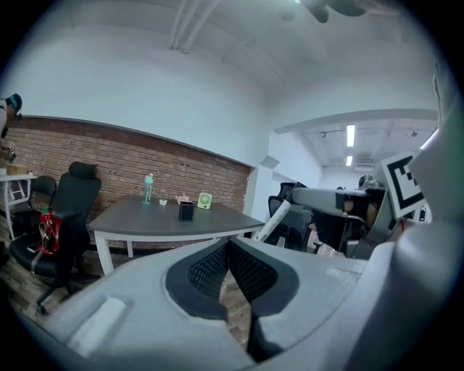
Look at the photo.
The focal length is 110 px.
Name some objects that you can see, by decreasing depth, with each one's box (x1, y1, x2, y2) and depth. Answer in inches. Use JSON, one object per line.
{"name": "green square clock", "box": [197, 193, 212, 209], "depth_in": 45.4}
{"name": "black office chair", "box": [265, 183, 312, 251], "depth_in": 36.1}
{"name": "light blue bottle", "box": [142, 173, 154, 204], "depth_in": 32.6}
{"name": "black box", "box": [179, 201, 194, 222], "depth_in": 27.1}

